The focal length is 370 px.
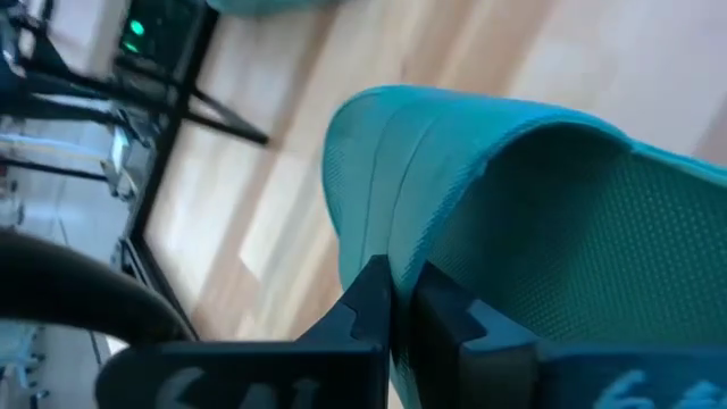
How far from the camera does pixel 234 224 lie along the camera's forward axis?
0.364m

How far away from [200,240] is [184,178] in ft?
0.317

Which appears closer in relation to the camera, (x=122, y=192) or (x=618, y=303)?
(x=618, y=303)

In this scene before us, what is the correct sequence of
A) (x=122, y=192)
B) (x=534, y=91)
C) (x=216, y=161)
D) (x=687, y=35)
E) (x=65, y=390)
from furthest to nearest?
(x=65, y=390)
(x=122, y=192)
(x=216, y=161)
(x=534, y=91)
(x=687, y=35)

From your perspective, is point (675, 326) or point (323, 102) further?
point (323, 102)

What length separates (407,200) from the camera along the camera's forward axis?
0.096 m

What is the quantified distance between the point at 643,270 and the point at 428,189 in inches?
2.61

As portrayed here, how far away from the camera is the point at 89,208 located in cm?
322.6

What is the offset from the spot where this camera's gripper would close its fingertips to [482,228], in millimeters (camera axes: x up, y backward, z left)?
(12, -19, -31)

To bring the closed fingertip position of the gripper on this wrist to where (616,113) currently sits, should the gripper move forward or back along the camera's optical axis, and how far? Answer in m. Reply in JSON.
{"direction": "forward", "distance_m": 0.059}

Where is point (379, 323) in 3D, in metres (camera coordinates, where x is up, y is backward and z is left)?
(-0.020, -0.065, -0.002)

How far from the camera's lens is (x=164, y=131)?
18.63 inches

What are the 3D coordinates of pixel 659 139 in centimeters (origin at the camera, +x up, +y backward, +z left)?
(3.0, -15.7, -12.6)

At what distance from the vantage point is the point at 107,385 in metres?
0.035

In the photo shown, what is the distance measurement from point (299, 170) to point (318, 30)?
5.06 inches

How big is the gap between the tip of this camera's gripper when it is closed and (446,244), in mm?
31

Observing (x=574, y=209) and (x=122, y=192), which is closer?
(x=574, y=209)

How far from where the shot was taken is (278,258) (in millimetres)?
312

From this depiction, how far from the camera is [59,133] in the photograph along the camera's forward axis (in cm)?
315.7

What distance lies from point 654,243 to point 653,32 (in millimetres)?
123

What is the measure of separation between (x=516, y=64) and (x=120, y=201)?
3209 millimetres

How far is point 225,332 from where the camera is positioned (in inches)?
13.70

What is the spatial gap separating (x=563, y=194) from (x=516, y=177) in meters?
0.015

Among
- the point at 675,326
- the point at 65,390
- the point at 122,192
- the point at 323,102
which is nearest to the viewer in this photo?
the point at 675,326

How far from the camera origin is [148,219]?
506mm

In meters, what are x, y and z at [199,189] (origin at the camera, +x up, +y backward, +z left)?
(0.022, -0.425, 0.193)

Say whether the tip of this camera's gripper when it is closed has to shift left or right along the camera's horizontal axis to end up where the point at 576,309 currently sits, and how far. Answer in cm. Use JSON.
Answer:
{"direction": "right", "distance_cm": 5.4}
